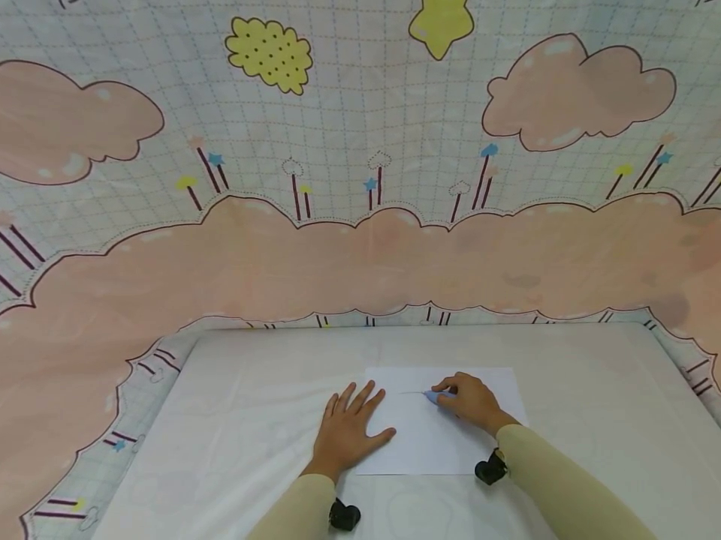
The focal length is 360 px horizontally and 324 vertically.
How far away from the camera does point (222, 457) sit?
2.049 feet

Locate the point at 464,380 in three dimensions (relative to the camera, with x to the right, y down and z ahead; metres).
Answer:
(0.177, 0.208, 0.594)

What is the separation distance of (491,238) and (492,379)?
0.316 meters

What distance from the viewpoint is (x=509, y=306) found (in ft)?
2.394

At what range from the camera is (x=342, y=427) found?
2.028ft

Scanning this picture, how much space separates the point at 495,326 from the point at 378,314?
26.6 cm

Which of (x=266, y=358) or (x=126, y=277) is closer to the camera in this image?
(x=126, y=277)

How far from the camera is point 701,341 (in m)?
0.599

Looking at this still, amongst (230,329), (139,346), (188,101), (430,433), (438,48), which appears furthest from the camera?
(230,329)

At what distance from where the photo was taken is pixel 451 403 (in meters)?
0.597

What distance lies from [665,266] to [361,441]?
653mm

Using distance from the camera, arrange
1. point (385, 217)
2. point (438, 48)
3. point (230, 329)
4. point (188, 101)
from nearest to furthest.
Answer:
point (438, 48), point (188, 101), point (385, 217), point (230, 329)

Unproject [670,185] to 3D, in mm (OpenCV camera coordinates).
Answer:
(463, -140, 484)

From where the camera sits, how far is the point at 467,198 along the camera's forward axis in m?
0.524

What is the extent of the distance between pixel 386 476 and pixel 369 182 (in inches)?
19.64

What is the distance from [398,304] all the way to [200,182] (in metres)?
0.427

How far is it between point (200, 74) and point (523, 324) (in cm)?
74.6

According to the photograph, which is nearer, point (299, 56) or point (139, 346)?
point (299, 56)

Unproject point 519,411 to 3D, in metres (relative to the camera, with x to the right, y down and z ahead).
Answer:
(0.291, 0.288, 0.628)

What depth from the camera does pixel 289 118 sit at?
44.0cm

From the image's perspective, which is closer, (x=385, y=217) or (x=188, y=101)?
(x=188, y=101)

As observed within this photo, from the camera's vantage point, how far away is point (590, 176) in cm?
48.3

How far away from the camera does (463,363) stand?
0.722m
